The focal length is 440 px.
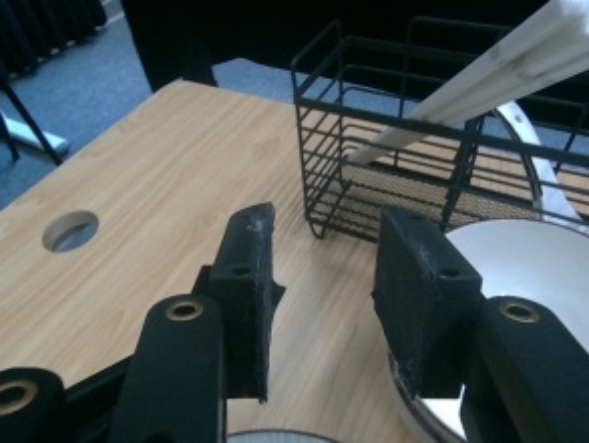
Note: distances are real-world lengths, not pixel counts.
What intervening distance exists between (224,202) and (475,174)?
22.1cm

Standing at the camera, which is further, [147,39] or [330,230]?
[147,39]

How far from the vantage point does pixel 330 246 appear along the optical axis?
346 mm

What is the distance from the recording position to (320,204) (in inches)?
14.83

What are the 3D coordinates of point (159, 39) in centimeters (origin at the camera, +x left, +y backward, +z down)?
(42.9, -138.4, -57.8)

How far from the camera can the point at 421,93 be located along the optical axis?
49.86 inches

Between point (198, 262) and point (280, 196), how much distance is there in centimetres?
9.6

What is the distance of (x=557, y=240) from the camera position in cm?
21.5

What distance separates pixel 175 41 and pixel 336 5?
52.2 cm

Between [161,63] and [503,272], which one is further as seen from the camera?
[161,63]

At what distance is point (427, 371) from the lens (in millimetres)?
79

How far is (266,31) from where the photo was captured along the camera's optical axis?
1411mm

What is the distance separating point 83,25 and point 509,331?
2.530m

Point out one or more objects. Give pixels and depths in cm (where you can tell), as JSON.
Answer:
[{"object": "black wire basket", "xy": [382, 178]}, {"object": "glossy white glazed bowl", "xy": [585, 288], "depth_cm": 21.1}]

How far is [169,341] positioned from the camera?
63mm

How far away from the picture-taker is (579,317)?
8.37 inches

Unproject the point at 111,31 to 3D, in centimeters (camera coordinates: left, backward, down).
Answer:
(94.9, -224.6, -98.3)

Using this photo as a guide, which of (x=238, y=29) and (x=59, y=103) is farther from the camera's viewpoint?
(x=59, y=103)
